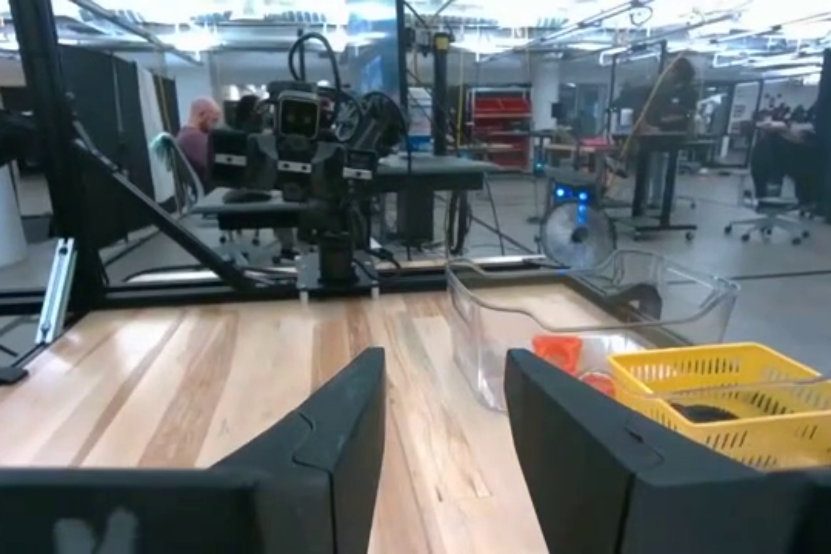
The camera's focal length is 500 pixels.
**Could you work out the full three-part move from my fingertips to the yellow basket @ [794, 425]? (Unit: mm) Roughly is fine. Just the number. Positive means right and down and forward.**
[263, 159, 190]

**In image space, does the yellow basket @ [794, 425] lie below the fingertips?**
yes

